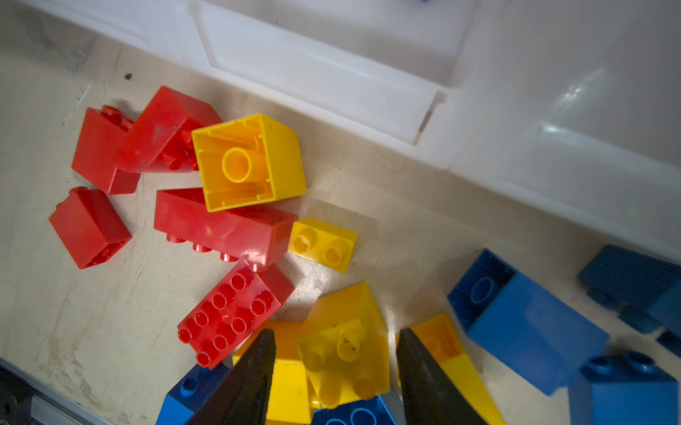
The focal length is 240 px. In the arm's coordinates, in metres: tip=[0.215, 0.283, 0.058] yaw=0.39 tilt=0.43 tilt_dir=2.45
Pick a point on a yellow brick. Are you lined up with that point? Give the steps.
Yellow brick: at (341, 344)
Where the gripper would land: (339, 331)
Gap right in the image ~ 0.001 m
Gap up in the image ~ -0.005 m
Image right, in the arm's axes = (cos(yaw), sin(yaw)) = (cos(0.39), sin(0.39)) = (0.925, 0.380)
Image up, in the arm's axes = (-sin(yaw), cos(yaw)) = (-0.380, 0.925)
Move = gap right * image right + gap up * image up = 0.001 * (0.925, 0.380) + (-0.005) * (-0.380, 0.925) = (0.003, -0.004) m
Goal = tip + move = (0.215, 0.283) + (0.003, -0.004) = (0.218, 0.279) m
Distance to move = sqrt(0.003**2 + (-0.004)**2) = 0.005 m
Lined up (within 0.02 m)? 0.005 < 0.02, so yes
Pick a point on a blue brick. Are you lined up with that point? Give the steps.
Blue brick: at (516, 321)
Where the gripper would land: (339, 331)
Gap right in the image ~ 0.069 m
Gap up in the image ~ 0.008 m
Image right, in the arm's axes = (cos(yaw), sin(yaw)) = (cos(0.39), sin(0.39)) = (0.925, 0.380)
Image up, in the arm's axes = (-sin(yaw), cos(yaw)) = (-0.380, 0.925)
Move = gap right * image right + gap up * image up = 0.069 * (0.925, 0.380) + 0.008 * (-0.380, 0.925) = (0.061, 0.034) m
Goal = tip + move = (0.215, 0.283) + (0.061, 0.034) = (0.276, 0.317) m
Distance to move = sqrt(0.061**2 + 0.034**2) = 0.070 m
Lined up (within 0.02 m)? 0.070 >= 0.02, so no
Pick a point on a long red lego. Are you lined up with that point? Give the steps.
Long red lego: at (247, 297)
Where the gripper would land: (339, 331)
Gap right in the image ~ -0.056 m
Gap up in the image ~ 0.001 m
Image right, in the arm's axes = (cos(yaw), sin(yaw)) = (cos(0.39), sin(0.39)) = (0.925, 0.380)
Image up, in the arm's axes = (-sin(yaw), cos(yaw)) = (-0.380, 0.925)
Move = gap right * image right + gap up * image up = -0.056 * (0.925, 0.380) + 0.001 * (-0.380, 0.925) = (-0.052, -0.020) m
Goal = tip + move = (0.215, 0.283) + (-0.052, -0.020) = (0.163, 0.263) m
Distance to move = sqrt((-0.052)**2 + (-0.020)**2) = 0.056 m
Lined up (within 0.02 m)? 0.056 >= 0.02, so no
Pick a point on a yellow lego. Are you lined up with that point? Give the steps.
Yellow lego: at (263, 142)
Where the gripper would land: (339, 331)
Gap right in the image ~ -0.028 m
Gap up in the image ~ 0.074 m
Image right, in the arm's axes = (cos(yaw), sin(yaw)) = (cos(0.39), sin(0.39)) = (0.925, 0.380)
Image up, in the arm's axes = (-sin(yaw), cos(yaw)) = (-0.380, 0.925)
Move = gap right * image right + gap up * image up = -0.028 * (0.925, 0.380) + 0.074 * (-0.380, 0.925) = (-0.054, 0.058) m
Goal = tip + move = (0.215, 0.283) + (-0.054, 0.058) = (0.161, 0.341) m
Distance to move = sqrt((-0.054)**2 + 0.058**2) = 0.079 m
Lined up (within 0.02 m)? 0.079 >= 0.02, so no
